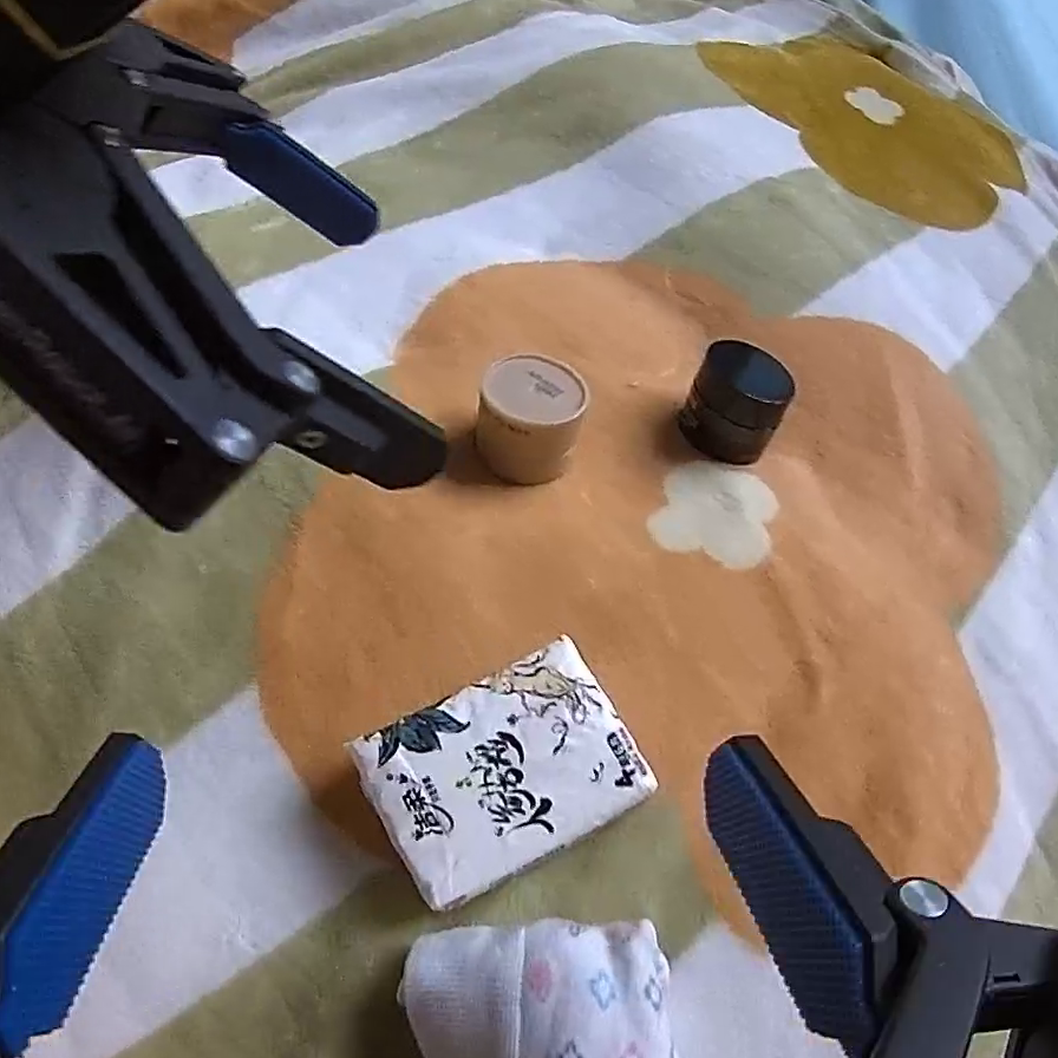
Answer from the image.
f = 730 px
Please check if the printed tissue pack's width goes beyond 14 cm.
no
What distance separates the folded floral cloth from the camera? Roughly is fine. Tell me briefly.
Estimated at 12 cm.
